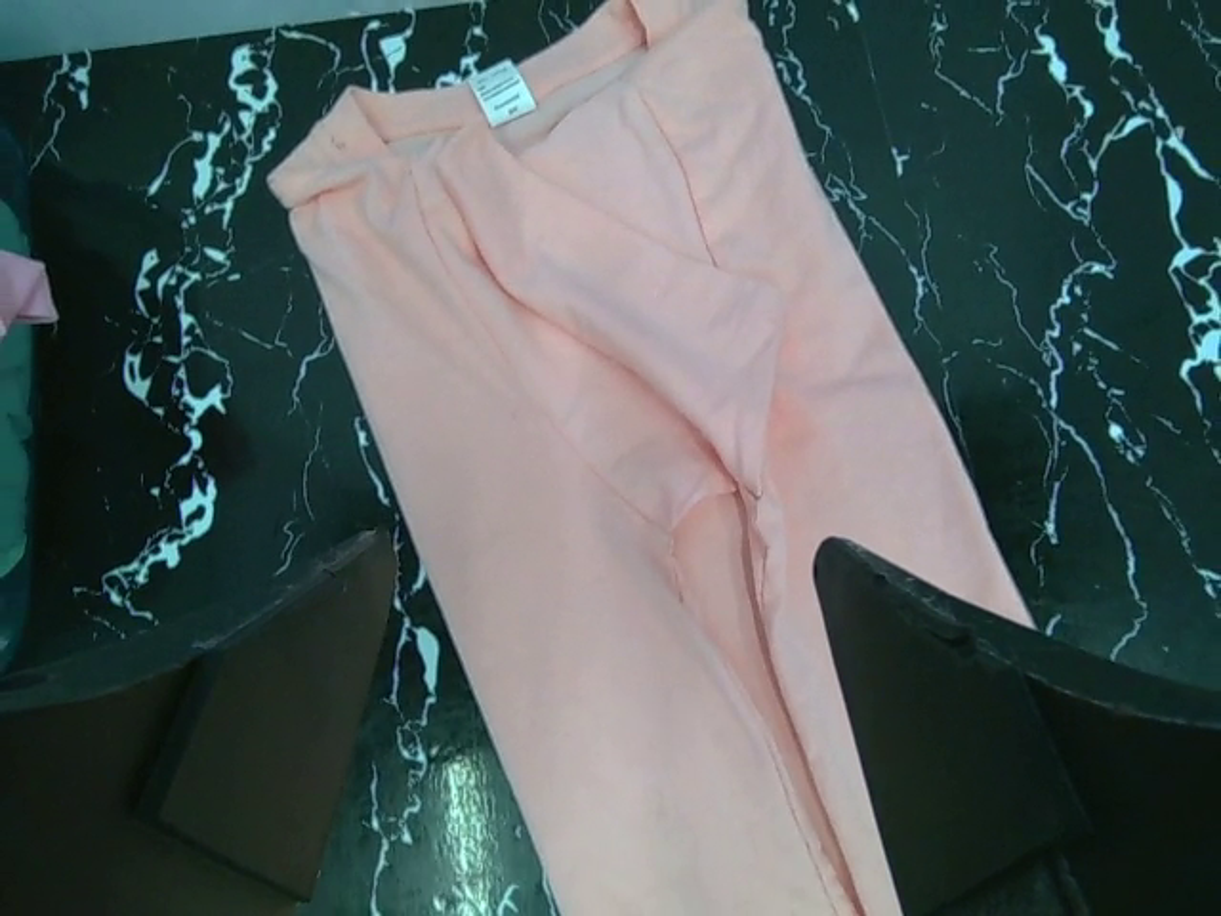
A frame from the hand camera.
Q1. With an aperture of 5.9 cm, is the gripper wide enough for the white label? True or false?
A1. True.

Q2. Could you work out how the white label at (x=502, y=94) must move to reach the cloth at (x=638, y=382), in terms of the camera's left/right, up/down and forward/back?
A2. Right by 6.6 cm, down by 14.9 cm and back by 4.0 cm.

